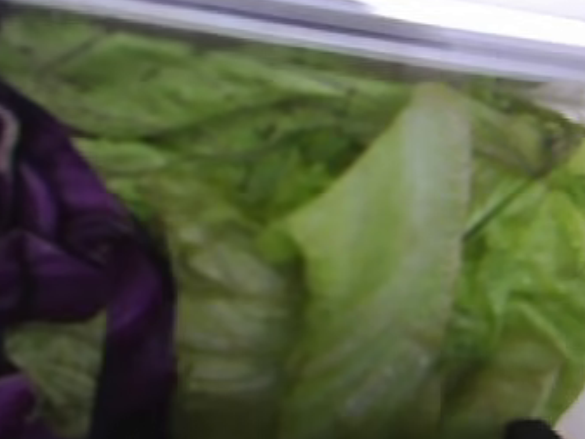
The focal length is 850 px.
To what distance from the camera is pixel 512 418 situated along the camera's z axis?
0.117 m

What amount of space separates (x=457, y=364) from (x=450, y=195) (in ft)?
0.079

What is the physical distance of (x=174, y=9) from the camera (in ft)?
0.358

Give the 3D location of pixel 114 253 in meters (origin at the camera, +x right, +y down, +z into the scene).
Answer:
(-0.026, 0.005, 0.125)

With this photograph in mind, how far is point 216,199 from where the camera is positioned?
0.370ft

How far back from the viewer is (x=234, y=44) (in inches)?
4.48

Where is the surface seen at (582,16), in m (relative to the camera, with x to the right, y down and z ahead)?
(0.047, -0.033, 0.139)

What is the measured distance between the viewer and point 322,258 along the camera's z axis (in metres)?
0.104

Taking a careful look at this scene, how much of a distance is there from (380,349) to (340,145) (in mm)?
29

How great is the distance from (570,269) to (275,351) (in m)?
0.046

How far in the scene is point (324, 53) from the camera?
113 millimetres

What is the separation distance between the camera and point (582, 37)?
0.136 m

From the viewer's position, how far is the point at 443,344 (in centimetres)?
11.6

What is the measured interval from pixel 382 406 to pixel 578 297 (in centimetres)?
3.5

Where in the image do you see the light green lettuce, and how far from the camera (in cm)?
(364, 297), 10.9 cm
